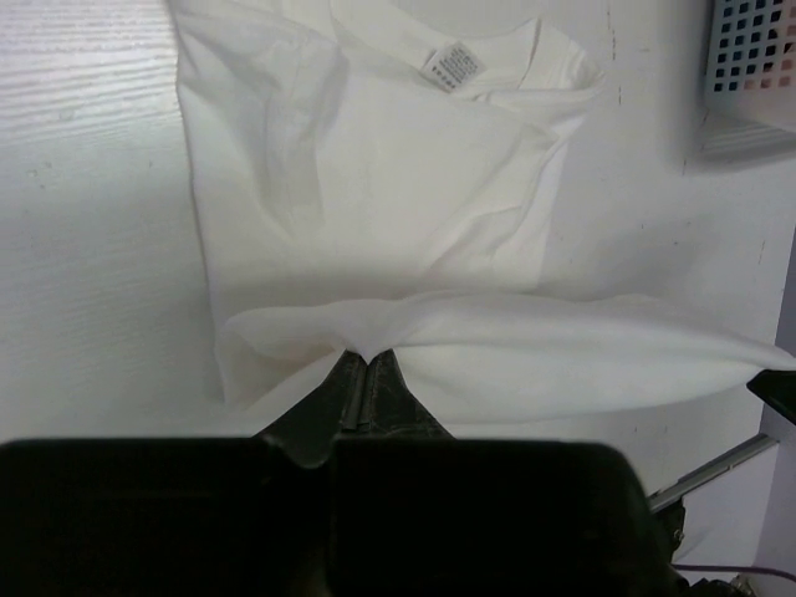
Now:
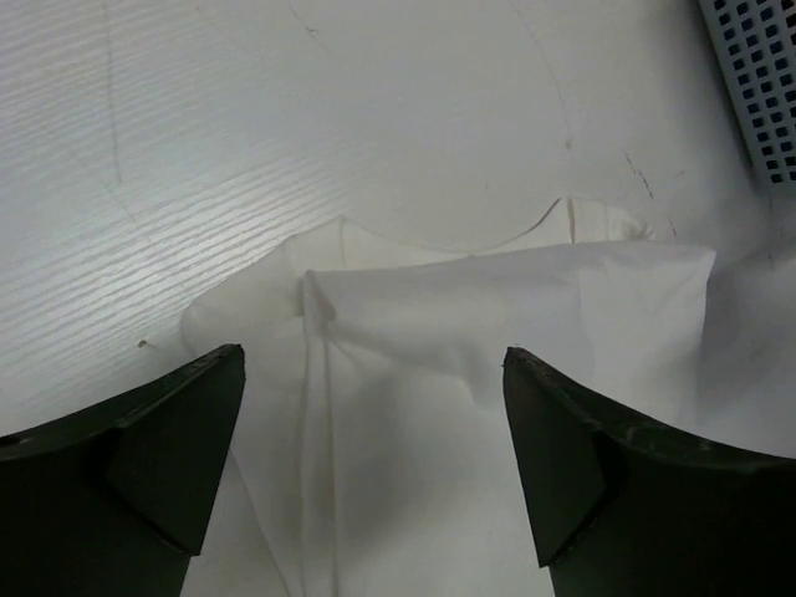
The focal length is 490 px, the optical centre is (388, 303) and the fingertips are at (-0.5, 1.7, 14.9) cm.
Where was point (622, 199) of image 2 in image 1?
[588, 43]
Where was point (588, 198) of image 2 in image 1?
[558, 27]
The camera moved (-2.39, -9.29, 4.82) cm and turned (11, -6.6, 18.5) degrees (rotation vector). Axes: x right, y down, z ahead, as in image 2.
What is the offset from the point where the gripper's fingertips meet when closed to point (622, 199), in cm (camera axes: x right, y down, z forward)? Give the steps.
In image 1: (588, 43)
Lens distortion: small
Without the rotation = (588, 43) rotated by (-11, 6.6, -18.5) degrees = (559, 90)
Parallax in y = 90 - 199 = -109 px
Pixels from centre = 90 - 303 = -213 px
Depth = (focal length * move down - pixels from centre * move ahead) / parallax = (490 * (-9.29) - (-213) * 4.82) / (-109) = (-4552.1 - (-1026.66)) / (-109) = -3525.44 / (-109) = 32.3 cm
Right of the camera ~ 15.6 cm
Down from the camera ~ -6.9 cm
From the fingertips = (right, down, depth) - fingertips = (15.6, -6.9, 32.3) - (-0.5, 1.7, 14.9) = (16.1, -8.6, 17.4) cm
If I closed now, would that point be between the fingertips? no
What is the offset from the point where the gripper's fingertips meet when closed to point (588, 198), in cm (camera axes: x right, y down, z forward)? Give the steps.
In image 1: (558, 27)
Lens distortion: small
Without the rotation = (558, 27) rotated by (-11, 6.6, -18.5) degrees = (526, 87)
Parallax in y = 87 - 198 = -111 px
Pixels from centre = 87 - 303 = -216 px
Depth = (focal length * move down - pixels from centre * move ahead) / parallax = (490 * (-9.29) - (-216) * 4.82) / (-111) = (-4552.1 - (-1041.12)) / (-111) = -3510.98 / (-111) = 31.6 cm
Right of the camera = (x - centre x) * depth / focal length = (588 - 388) * 31.6 / 490 = 12.9 cm
Down from the camera = (y - centre y) * depth / focal length = (198 - 303) * 31.6 / 490 = -6.8 cm
From the fingertips = (right, down, depth) - fingertips = (12.9, -6.8, 31.6) - (-0.5, 1.7, 14.9) = (13.4, -8.5, 16.7) cm
If I closed now, would that point be between the fingertips? no
